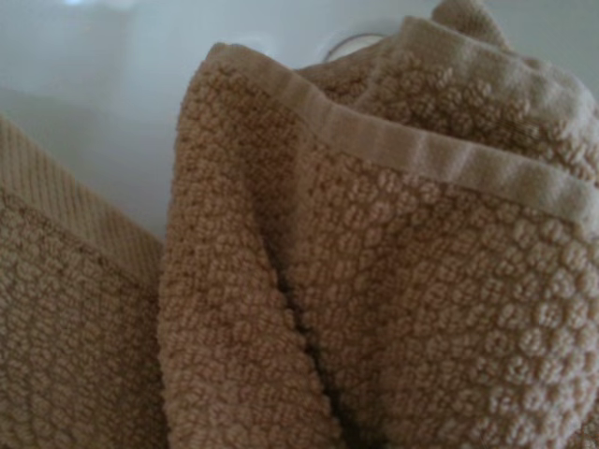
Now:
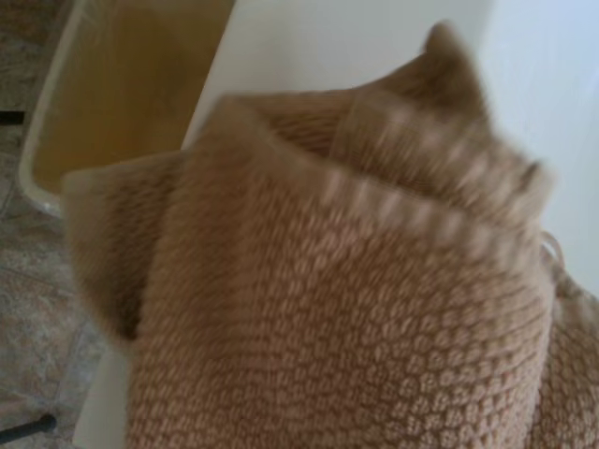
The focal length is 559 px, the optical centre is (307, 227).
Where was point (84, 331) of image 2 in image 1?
out of view
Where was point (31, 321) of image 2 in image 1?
out of view
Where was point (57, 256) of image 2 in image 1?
out of view
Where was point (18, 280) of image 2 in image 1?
out of view
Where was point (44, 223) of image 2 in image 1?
out of view
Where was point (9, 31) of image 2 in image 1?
out of view
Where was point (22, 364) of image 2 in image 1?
out of view
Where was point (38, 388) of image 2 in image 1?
out of view
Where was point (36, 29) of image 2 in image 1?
out of view
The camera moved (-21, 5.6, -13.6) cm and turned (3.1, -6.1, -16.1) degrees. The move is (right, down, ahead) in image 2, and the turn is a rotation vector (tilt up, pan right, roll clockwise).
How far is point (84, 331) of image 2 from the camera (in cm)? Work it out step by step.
Match in image 1: out of view, so can't triangulate
Depth: about 102.6 cm
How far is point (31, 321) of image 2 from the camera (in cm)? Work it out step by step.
Match in image 1: out of view, so can't triangulate
Depth: about 102.2 cm
